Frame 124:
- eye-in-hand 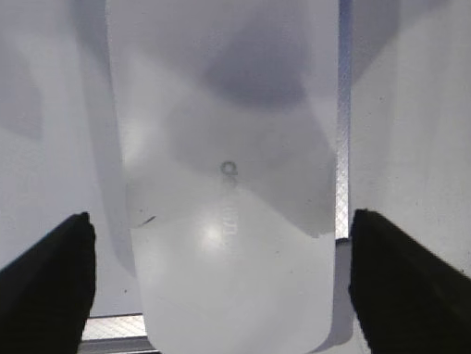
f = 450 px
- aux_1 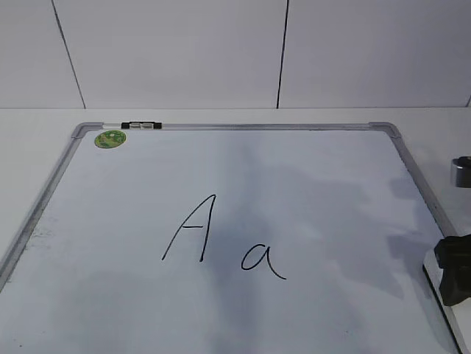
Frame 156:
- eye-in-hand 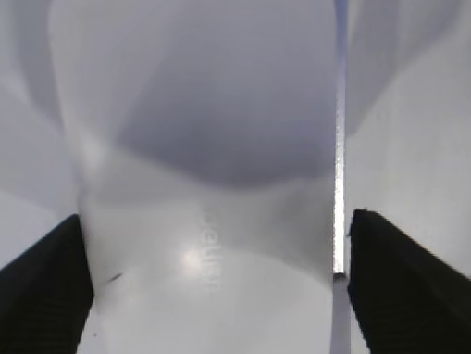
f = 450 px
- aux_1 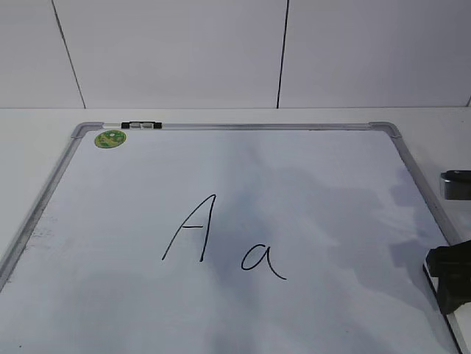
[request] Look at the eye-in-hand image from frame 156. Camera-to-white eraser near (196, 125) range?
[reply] about 10.0 centimeters
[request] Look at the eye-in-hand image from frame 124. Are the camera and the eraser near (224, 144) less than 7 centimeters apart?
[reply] no
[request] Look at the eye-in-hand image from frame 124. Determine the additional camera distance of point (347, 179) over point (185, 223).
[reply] about 3.6 centimeters
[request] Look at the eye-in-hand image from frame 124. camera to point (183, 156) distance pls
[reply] about 12.7 centimeters
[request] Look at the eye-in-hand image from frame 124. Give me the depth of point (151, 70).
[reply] about 12.0 centimeters
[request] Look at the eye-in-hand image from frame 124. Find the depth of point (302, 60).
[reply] about 11.9 centimeters
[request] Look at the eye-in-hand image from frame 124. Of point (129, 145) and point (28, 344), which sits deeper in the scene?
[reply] point (129, 145)
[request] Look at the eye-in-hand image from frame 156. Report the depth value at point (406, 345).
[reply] about 9.2 centimeters
